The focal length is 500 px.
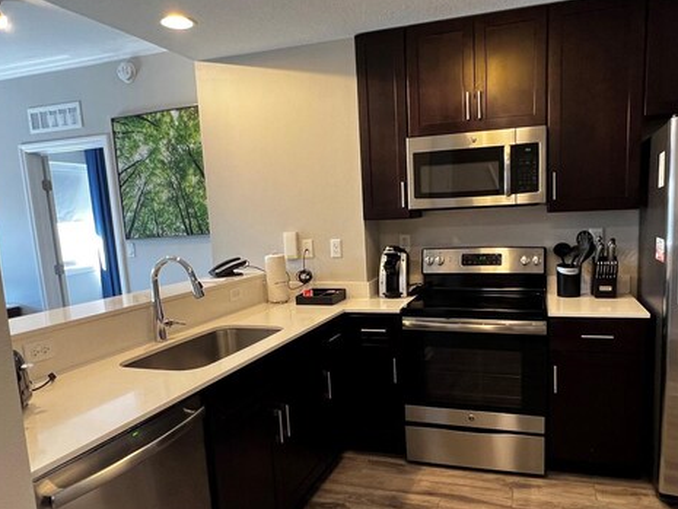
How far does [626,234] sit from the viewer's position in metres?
2.75

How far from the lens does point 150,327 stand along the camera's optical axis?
2247 mm

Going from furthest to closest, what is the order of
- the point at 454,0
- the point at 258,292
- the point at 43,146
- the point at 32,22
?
1. the point at 43,146
2. the point at 32,22
3. the point at 258,292
4. the point at 454,0

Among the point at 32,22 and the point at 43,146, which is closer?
the point at 32,22

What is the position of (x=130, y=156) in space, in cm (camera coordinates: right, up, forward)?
(-172, 80, 442)

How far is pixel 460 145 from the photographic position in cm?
271

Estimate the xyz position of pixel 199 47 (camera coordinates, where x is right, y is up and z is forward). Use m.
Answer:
(-0.79, 1.18, 3.07)

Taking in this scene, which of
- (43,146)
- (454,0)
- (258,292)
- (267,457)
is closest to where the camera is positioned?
(267,457)

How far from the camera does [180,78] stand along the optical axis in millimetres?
4221

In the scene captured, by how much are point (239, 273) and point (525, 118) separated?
1.83 metres

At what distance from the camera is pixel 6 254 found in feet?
16.4

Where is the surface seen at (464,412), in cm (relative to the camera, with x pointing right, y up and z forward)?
(66, -82, 254)

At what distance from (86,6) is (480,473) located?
2.94 meters

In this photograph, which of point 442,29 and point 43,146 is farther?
point 43,146

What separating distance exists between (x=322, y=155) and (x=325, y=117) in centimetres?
22

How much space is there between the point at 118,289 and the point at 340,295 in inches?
130

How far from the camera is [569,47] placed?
251 centimetres

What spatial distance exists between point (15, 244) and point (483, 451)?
15.1 feet

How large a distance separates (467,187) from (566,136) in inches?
21.8

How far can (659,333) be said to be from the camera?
2.17 meters

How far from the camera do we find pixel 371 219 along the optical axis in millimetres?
3016

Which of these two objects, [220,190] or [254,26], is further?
[220,190]

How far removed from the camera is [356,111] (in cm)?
300
